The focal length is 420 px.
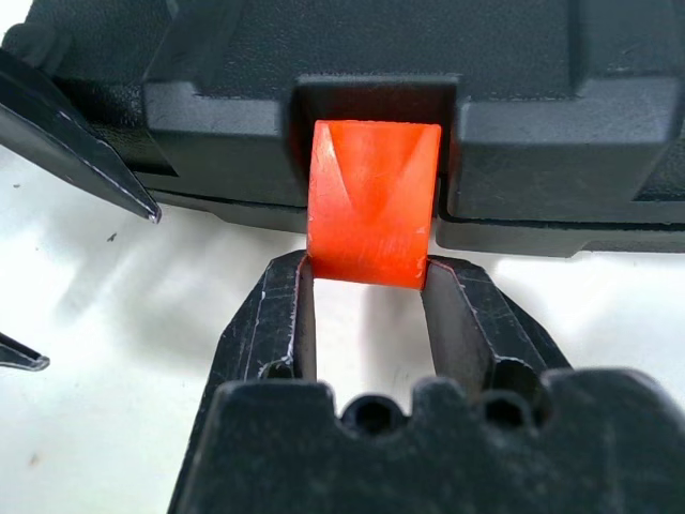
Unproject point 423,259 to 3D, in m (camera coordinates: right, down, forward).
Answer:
(0.020, 0.001, 0.098)

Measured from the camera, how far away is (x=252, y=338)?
6.8 centimetres

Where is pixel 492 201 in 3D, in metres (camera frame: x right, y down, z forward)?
(0.034, -0.012, 0.093)

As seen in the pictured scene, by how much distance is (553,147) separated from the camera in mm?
76

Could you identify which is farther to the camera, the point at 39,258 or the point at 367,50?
the point at 39,258

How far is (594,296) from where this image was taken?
0.118 metres

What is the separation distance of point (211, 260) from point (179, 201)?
2.4cm

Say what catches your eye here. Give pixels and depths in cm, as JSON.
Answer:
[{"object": "small orange latch", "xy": [375, 202], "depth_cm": 9.5}]

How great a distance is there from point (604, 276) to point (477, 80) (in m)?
0.074

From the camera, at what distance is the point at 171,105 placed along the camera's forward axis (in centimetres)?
9.7

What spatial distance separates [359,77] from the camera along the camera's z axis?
8.6 cm

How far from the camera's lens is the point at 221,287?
144 millimetres

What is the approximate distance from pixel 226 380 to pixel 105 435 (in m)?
0.097

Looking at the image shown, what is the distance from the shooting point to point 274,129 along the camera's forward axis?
89mm

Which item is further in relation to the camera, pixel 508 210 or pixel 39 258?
pixel 39 258

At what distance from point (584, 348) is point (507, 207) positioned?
0.049 metres

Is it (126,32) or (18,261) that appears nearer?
(126,32)

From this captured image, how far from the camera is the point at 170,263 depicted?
15.2 cm
